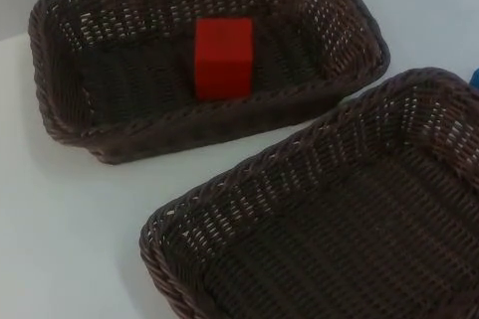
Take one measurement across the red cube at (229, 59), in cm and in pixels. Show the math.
Actual size: about 4.8 cm
Edge pixels: (195, 59), (252, 59)
Size in the image = 252 - 195 = 57 px
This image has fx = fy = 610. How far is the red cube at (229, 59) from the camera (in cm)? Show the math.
Distance = focal length * actual size / size in the image = 610 * 4.8 / 57 = 51.4 cm
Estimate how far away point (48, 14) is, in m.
0.57
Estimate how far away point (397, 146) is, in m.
0.52
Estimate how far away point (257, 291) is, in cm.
46.6
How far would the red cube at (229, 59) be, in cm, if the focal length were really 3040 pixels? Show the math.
Distance = focal length * actual size / size in the image = 3040 * 4.8 / 57 = 256.0 cm
